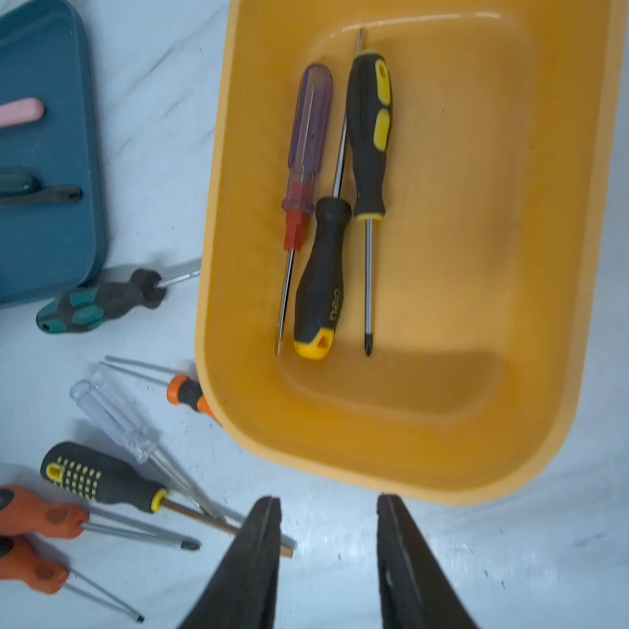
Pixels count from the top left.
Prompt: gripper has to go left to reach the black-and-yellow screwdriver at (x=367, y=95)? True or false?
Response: False.

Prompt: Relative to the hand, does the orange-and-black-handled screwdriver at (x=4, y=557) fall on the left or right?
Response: Hmm, left.

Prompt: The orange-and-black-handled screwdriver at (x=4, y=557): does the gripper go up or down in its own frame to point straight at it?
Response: Move down.

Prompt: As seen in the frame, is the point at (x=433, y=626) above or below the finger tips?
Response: The point at (x=433, y=626) appears below the finger tips in the frame.

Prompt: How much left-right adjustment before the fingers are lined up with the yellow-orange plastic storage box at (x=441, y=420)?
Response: Around 6.3 centimetres to the right.

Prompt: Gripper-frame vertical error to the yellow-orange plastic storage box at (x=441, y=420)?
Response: It's 5.1 centimetres down.

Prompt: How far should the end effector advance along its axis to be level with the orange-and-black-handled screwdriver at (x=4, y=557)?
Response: 10.0 centimetres forward.

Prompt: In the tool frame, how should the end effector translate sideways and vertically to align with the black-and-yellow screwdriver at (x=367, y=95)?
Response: Go 2.0 centimetres to the right and 10.2 centimetres up.

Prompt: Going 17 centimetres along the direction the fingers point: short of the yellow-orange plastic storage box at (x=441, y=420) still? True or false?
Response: False.

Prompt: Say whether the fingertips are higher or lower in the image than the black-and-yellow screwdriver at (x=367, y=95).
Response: In the image, the fingertips appear lower than the black-and-yellow screwdriver at (x=367, y=95).

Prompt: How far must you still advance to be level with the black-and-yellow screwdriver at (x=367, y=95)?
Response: About 15.6 centimetres along the axis.

